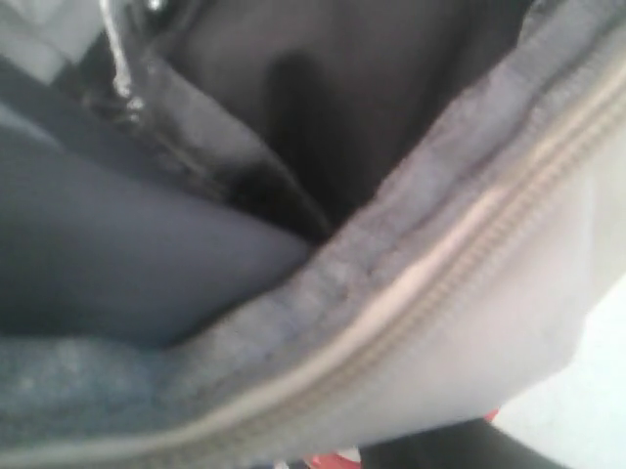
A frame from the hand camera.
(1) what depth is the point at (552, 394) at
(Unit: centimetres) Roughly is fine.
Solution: 21cm
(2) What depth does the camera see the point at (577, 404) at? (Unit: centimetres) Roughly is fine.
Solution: 21cm
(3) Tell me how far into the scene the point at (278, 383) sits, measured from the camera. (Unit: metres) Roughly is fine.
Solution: 0.07m
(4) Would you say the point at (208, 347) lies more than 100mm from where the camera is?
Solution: no
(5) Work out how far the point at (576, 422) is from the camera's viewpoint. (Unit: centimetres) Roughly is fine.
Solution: 21cm
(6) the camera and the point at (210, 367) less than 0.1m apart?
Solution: yes
